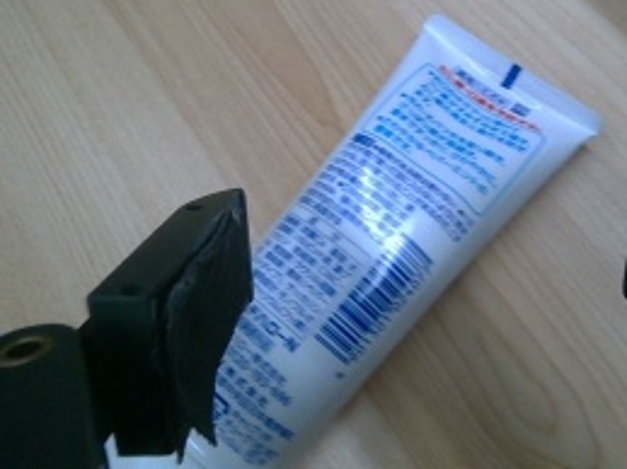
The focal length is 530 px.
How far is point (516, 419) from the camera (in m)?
0.14
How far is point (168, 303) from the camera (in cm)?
6.4
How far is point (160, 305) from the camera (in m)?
0.06
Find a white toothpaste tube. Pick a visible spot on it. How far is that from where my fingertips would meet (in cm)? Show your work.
Where the fingertips would meet: pixel (435, 209), depth: about 11.2 cm
White toothpaste tube: pixel (470, 129), depth: about 14.6 cm
Ahead = object depth - fingertip depth = 14.6 - 11.2 = 3.4 cm
Right of the fingertips: about 1.3 cm
Down from the fingertips: about -2.0 cm
Straight-line distance = sqrt(ahead^2 + right^2 + down^2) = sqrt(3.4^2 + 1.3^2 + (-2.0)^2) = 4.2 cm
